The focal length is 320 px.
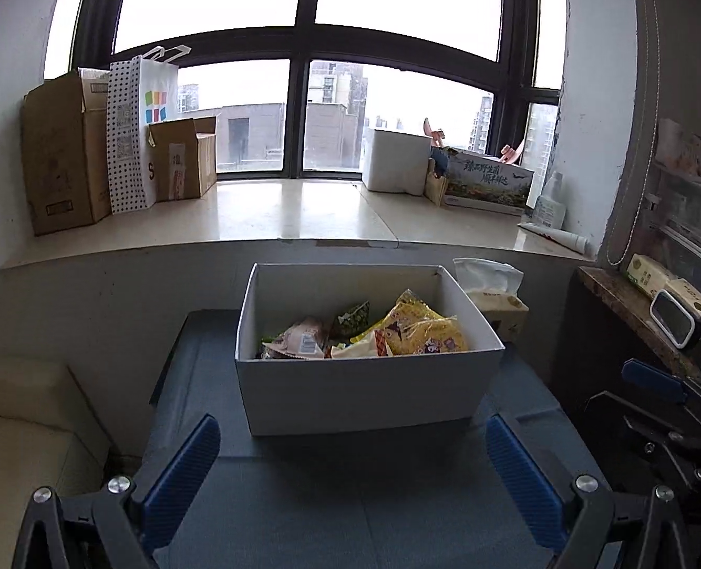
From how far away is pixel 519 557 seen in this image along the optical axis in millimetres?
205

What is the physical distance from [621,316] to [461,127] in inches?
32.93

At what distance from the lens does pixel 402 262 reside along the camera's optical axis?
1.885 ft

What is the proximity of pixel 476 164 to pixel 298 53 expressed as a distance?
631 mm

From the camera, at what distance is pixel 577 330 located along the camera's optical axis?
29.86 inches

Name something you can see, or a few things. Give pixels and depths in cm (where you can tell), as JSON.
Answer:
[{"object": "yellow bag", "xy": [421, 328], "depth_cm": 39.5}, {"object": "small green packet", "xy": [352, 314], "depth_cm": 47.6}, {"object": "wooden shelf", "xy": [638, 314]}, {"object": "white open box", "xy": [366, 396], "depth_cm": 32.3}, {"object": "blue-grey table", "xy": [360, 525], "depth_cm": 25.0}, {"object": "pinkish packet", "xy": [299, 341], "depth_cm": 36.6}]

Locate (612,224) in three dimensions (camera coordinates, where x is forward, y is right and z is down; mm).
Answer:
(601, 650, -174)

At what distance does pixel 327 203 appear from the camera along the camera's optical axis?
732 millimetres

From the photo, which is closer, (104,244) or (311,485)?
(311,485)

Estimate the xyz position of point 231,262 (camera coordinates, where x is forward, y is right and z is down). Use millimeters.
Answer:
(518, -200, -41)

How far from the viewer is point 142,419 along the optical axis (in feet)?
2.157

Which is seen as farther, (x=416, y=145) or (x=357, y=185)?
(x=357, y=185)

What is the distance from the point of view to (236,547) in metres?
0.212

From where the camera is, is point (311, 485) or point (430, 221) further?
point (430, 221)

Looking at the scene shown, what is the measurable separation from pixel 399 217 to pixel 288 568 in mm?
648

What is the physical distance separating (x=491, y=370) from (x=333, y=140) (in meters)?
0.899

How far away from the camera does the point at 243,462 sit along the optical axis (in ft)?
0.985

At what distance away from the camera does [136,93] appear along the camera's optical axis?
1.722 ft
